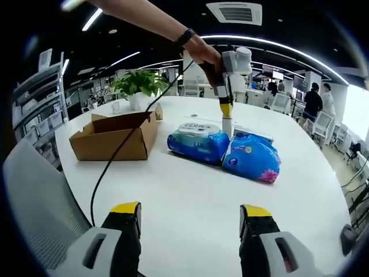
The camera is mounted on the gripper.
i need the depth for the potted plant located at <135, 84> approximately 65.3 centimetres
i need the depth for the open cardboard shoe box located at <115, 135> approximately 25.9 centimetres
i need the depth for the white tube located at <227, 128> approximately 33.1 centimetres
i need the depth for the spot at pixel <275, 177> approximately 21.4 centimetres
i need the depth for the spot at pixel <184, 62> approximately 470.5 centimetres
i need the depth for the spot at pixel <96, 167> approximately 27.3 centimetres
